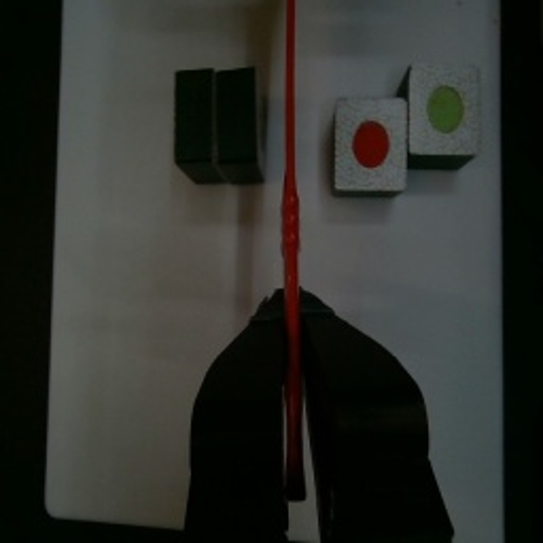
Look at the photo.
larger camera distance the point at (438,39) or the point at (361,361) = The point at (438,39)
depth to the point at (329,121) = 7.9in
range the point at (361,361) to the point at (529,463) = 6.6in
